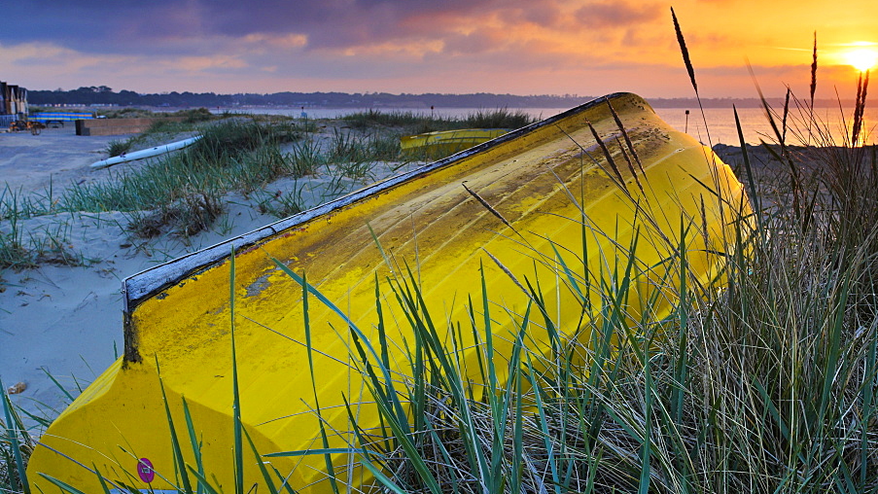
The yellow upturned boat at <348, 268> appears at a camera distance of 100.0 in.
